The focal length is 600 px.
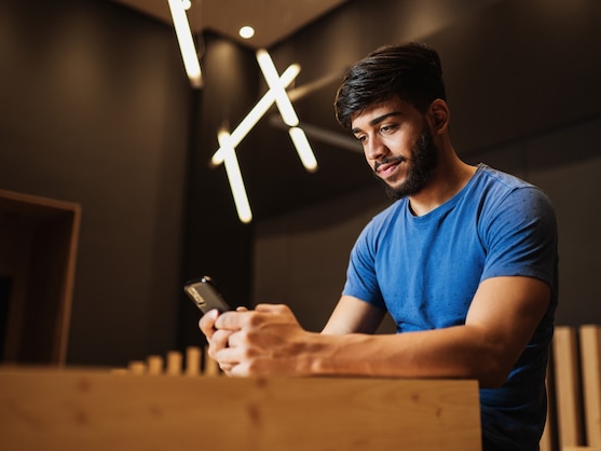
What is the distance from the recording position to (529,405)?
1.19 m

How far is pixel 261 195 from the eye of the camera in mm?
5312

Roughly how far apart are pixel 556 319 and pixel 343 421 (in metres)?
2.84

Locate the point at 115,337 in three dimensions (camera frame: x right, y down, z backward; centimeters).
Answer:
(-138, 84, -453)

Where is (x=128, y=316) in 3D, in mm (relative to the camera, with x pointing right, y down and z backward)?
(-1313, 698, -4627)

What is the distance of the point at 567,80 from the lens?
3.18 meters

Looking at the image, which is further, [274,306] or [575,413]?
[575,413]

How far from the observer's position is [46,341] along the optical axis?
4.10m

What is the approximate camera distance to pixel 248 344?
0.85 m

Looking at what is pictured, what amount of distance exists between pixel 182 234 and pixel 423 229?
386cm

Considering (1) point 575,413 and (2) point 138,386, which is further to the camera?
(1) point 575,413

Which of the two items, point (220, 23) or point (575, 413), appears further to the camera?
point (220, 23)

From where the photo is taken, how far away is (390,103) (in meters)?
1.41

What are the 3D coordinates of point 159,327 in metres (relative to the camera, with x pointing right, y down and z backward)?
(-1.12, 0.81, -4.77)

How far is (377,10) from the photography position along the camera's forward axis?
458 cm

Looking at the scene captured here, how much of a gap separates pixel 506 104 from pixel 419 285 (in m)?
2.42

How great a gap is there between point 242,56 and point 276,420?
5.29 m

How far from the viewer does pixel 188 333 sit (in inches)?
190

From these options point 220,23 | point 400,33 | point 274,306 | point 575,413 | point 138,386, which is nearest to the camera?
point 138,386

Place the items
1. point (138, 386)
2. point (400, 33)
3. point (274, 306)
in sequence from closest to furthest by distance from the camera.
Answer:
point (138, 386)
point (274, 306)
point (400, 33)

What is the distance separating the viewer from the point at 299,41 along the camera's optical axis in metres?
5.35

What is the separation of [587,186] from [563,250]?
0.37 meters

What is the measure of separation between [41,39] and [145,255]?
71.7 inches
